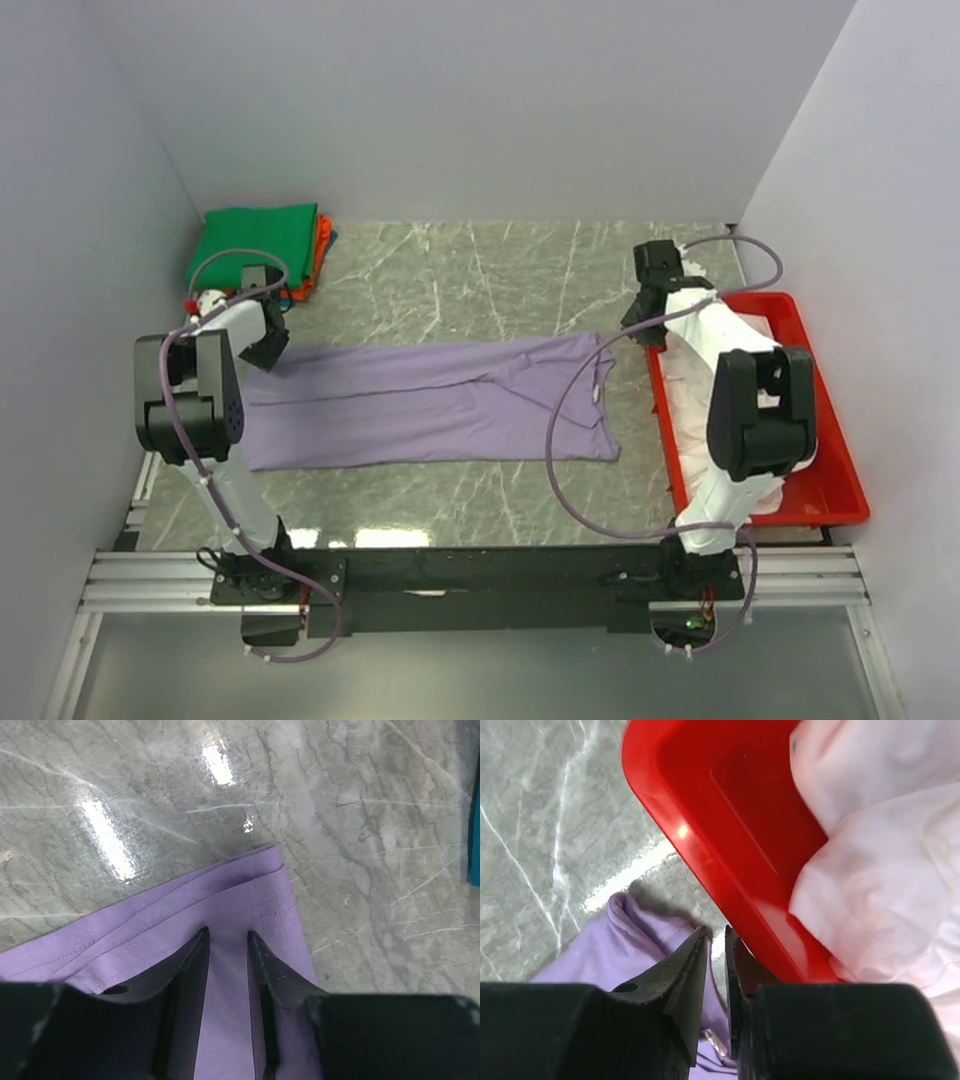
does the gripper need to shift left to line up with the pale shirt at pixel 869,893 Answer: no
Tell me the distance from the viewpoint to the pale shirt at pixel 869,893. Reply in plain English. Answer: Around 16.5 centimetres.
What is the projected distance from the fingertips to the red tray at pixel 727,833 along the approach direction? Reply in plain English. Answer: 3.9 centimetres in the pointing direction.
If the jaws kept going straight ahead, would they pass within 2 centimetres of the red tray at pixel 727,833? Answer: no
